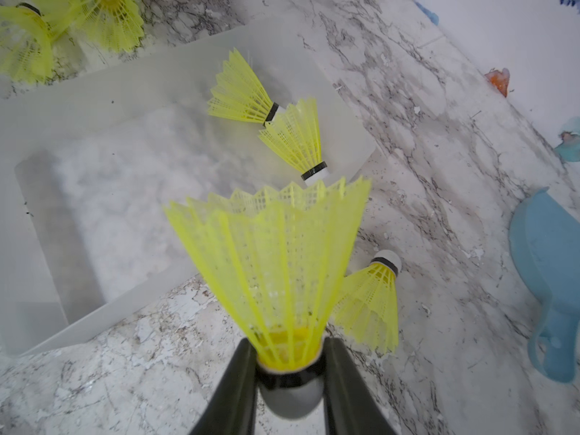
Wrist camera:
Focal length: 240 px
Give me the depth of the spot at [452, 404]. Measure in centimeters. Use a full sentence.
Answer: The spot at [452, 404] is at a depth of 21.7 cm.
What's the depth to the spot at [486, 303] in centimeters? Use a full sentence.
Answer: The camera's distance to the spot at [486, 303] comes out to 25.2 cm.
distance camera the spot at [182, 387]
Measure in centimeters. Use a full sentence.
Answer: Relative to the camera, the spot at [182, 387] sits at a depth of 18.7 cm.
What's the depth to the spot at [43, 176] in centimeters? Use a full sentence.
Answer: In camera coordinates, the spot at [43, 176] has a depth of 21.5 cm.
